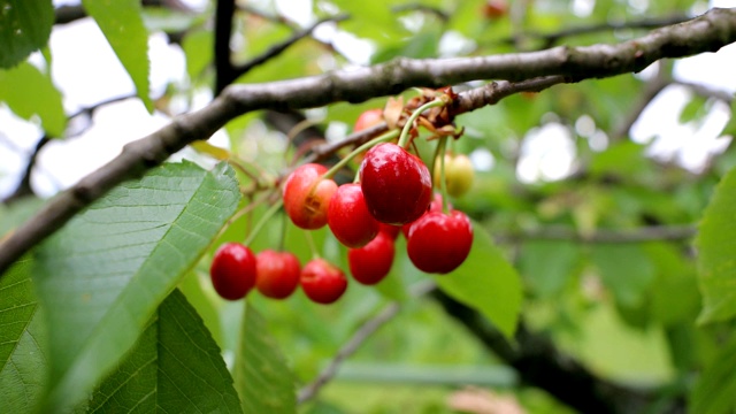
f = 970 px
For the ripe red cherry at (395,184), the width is 2.0 centimeters.
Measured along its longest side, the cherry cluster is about 7.4 centimeters.
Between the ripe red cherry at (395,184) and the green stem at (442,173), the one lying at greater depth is the green stem.
